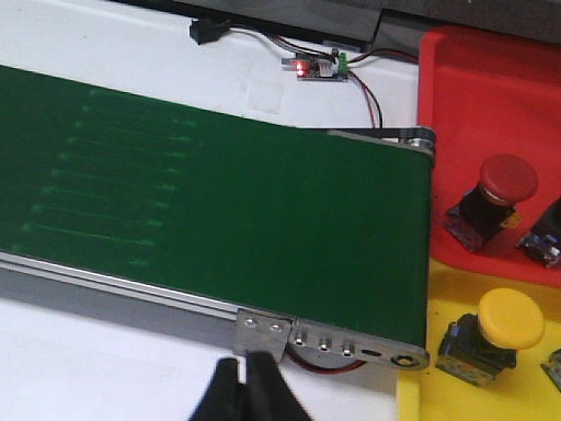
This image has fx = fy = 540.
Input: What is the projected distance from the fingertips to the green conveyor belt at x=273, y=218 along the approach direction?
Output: 23.5 centimeters
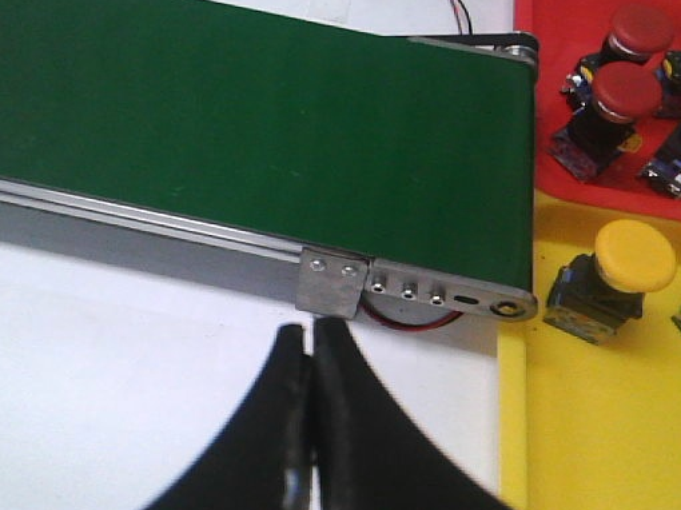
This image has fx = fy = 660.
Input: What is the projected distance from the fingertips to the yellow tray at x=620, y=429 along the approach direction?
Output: 18.1 centimeters
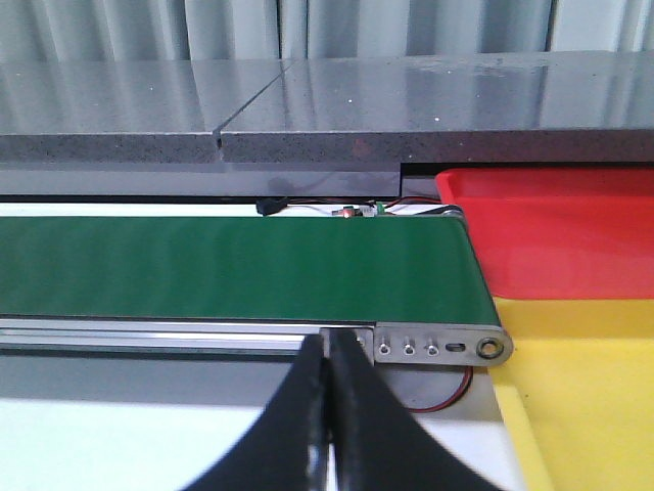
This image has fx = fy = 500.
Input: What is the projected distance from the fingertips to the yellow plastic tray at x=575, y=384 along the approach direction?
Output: 19.2 centimeters
